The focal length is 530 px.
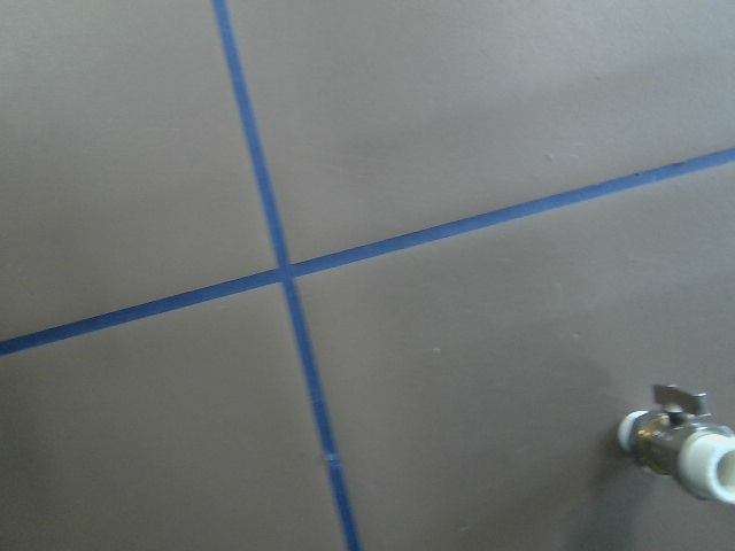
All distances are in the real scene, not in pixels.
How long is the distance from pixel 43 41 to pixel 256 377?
0.29 metres

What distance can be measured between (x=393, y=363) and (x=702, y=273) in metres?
0.23

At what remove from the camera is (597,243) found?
388 mm

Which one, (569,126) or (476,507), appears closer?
(476,507)

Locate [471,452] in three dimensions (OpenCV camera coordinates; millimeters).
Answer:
(72, 122, 374)

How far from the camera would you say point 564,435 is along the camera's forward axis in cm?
37.6

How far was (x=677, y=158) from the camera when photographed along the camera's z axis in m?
0.39

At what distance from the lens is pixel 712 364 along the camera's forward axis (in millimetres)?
382

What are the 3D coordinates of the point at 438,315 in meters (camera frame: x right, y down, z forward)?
(0.050, 0.026, 0.381)

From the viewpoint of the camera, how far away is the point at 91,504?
365 mm

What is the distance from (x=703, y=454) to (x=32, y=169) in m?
0.47

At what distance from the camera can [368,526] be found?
0.37m

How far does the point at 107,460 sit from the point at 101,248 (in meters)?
0.15

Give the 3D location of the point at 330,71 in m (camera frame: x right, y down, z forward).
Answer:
(-0.028, -0.152, 0.393)

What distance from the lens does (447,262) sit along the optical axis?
384mm

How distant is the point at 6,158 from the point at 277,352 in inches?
9.49

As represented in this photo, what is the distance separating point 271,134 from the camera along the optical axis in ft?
1.28

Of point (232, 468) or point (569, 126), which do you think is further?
point (569, 126)

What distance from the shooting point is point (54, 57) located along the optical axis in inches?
15.38

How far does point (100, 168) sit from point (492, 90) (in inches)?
11.45
